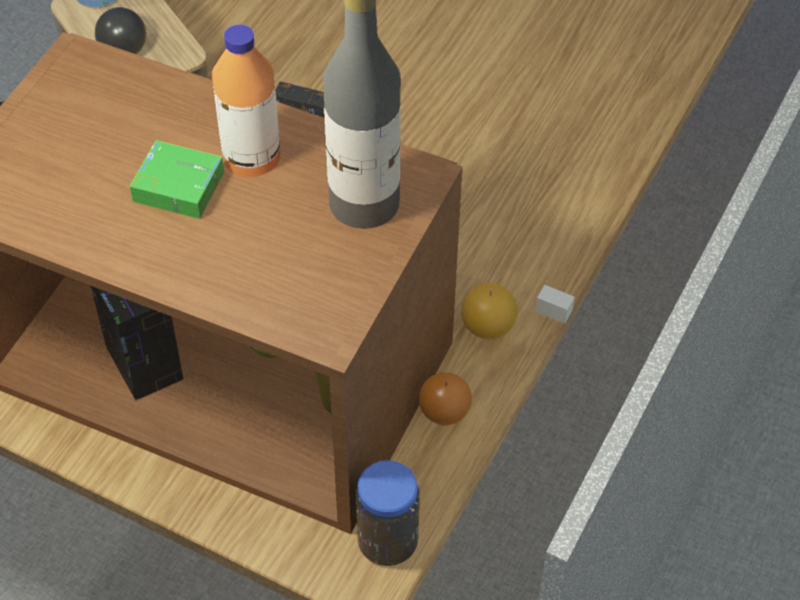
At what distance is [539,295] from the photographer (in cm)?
195.5

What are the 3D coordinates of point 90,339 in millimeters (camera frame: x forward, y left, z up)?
(1924, 388, -50)

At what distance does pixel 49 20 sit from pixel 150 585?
1.393m

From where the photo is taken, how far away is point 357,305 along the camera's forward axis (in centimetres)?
156.6

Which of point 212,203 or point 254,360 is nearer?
point 212,203

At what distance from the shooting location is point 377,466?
5.536 ft

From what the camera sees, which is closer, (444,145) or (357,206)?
(357,206)

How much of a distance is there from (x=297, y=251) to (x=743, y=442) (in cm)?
133.5

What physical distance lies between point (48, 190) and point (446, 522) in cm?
59.1

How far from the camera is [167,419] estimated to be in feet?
6.082

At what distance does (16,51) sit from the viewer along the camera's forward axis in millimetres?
3275

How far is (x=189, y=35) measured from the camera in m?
2.027

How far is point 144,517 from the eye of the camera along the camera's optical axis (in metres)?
1.794

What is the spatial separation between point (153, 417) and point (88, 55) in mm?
437

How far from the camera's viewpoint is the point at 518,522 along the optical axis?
2598 millimetres

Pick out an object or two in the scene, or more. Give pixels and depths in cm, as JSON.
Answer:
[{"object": "block", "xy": [554, 304], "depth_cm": 194.6}, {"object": "bottle", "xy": [246, 106], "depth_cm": 158.3}]

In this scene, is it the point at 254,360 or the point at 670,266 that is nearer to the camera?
the point at 254,360

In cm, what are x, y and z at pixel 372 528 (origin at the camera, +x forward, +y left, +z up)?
(168.8, 3.0, -25.1)
